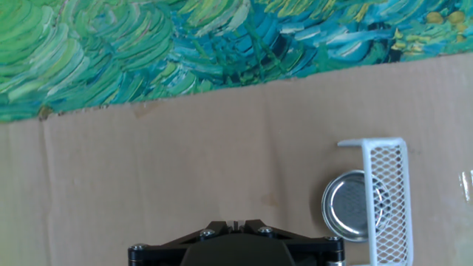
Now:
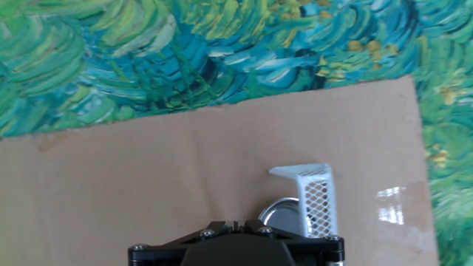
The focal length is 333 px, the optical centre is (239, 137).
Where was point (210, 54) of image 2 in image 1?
[281, 30]
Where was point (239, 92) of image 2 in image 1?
[309, 66]
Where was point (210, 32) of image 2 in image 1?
[281, 9]
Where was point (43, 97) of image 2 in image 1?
[140, 72]
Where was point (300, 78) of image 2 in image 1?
[373, 52]
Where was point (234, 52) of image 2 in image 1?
[304, 27]
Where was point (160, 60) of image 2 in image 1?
[235, 38]
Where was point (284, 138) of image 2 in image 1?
[354, 111]
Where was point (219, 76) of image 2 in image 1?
[289, 51]
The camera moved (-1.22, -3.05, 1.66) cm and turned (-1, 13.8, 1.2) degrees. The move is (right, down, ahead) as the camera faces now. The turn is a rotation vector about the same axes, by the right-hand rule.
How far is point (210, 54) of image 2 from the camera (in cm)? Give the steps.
Same point in image 1: (281, 30)
Lens distortion: small
With the camera's turn undone = (281, 30) rotated by (1, -13.8, -1.2) degrees = (198, 24)
Disparity in y = 24 − 54 = -30 px
Pixels from centre = 24 − 137 = -113 px
Depth = (focal length × move down − pixels from centre × move ahead) / disparity = (333 × (-3.05) − (-113) × 1.66) / (-30) = (-1015.65 − (-187.58)) / (-30) = -828.07 / (-30) = 27.6 cm
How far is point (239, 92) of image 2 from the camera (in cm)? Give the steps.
Same point in image 1: (309, 66)
Lens distortion: small
With the camera's turn undone = (309, 66) rotated by (1, -13.8, -1.2) degrees = (226, 61)
Disparity in y = 61 − 92 = -31 px
Pixels from centre = 61 − 137 = -76 px
Depth = (focal length × move down − pixels from centre × move ahead) / disparity = (333 × (-3.05) − (-76) × 1.66) / (-31) = (-1015.65 − (-126.16)) / (-31) = -889.49 / (-31) = 28.7 cm
